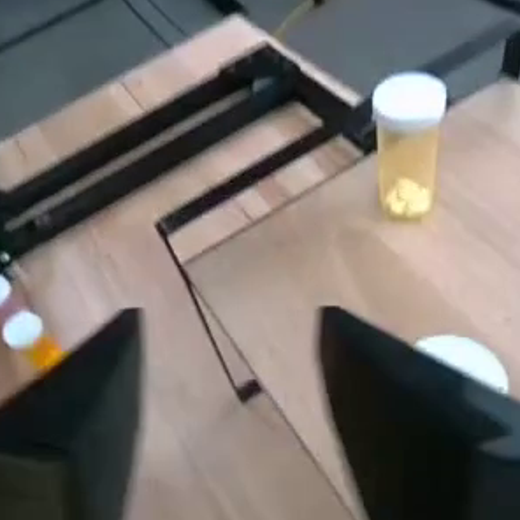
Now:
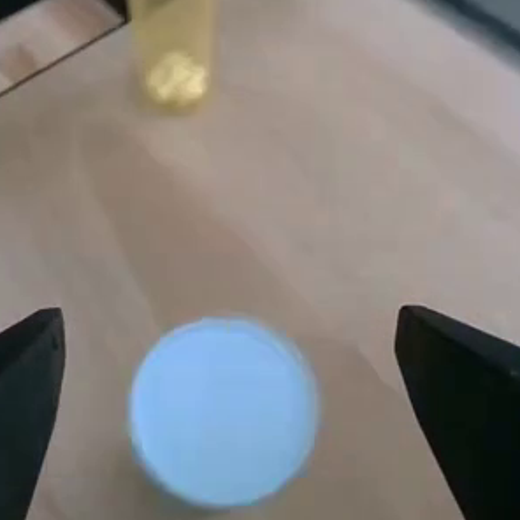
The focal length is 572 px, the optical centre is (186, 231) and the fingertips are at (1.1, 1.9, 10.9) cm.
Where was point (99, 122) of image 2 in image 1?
[349, 227]
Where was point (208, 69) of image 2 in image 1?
[431, 191]
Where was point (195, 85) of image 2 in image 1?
[421, 202]
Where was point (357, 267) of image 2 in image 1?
out of view
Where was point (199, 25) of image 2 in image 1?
[426, 162]
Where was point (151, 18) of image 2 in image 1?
[389, 155]
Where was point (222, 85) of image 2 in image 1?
[441, 200]
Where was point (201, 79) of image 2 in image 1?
[425, 198]
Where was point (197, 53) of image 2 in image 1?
[423, 180]
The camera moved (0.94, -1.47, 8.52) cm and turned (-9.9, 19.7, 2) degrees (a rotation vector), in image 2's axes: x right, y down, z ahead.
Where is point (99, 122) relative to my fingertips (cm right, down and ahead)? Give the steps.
Same point in image 1: (349, 227)
Lens distortion: small
With the camera's turn undone = (349, 227) rotated by (9.9, -19.7, -2) degrees = (147, 126)
Shift in x = 147 - 99 = 48 px
Pixels from centre = 147 - 186 = -39 px
Depth = (focal length * move right - pixels from centre * move ahead) / shift = (572 * 0.94 - (-39) * 8.52) / 48 = (537.68 - (-332.28)) / 48 = 869.96 / 48 = 18.1 cm
Right of the camera = (x - centre x) * depth / focal length = (99 - 186) * 18.1 / 572 = -2.8 cm
Down from the camera = (y - centre y) * depth / focal length = (122 - 231) * 18.1 / 572 = -3.4 cm
Offset = (right, down, depth) - fingertips = (-2.8, -3.4, 18.1) - (1.1, 1.9, 10.9) = (-3.9, -5.3, 7.2) cm
Between the fingers? no
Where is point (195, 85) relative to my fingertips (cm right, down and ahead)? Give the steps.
Same point in image 1: (421, 202)
Lens distortion: small
With the camera's turn undone = (421, 202) rotated by (9.9, -19.7, -2) degrees = (212, 102)
Shift in x = 212 - 195 = 17 px
Pixels from centre = 212 - 186 = 26 px
Depth = (focal length * move right - pixels from centre * move ahead) / shift = (572 * 0.94 - 26 * 8.52) / 17 = (537.68 - 221.52) / 17 = 316.16 / 17 = 18.6 cm
Right of the camera = (x - centre x) * depth / focal length = (195 - 186) * 18.6 / 572 = 0.3 cm
Down from the camera = (y - centre y) * depth / focal length = (85 - 231) * 18.6 / 572 = -4.7 cm
Offset = (right, down, depth) - fingertips = (0.3, -4.7, 18.6) - (1.1, 1.9, 10.9) = (-0.8, -6.6, 7.7) cm
Between the fingers? no
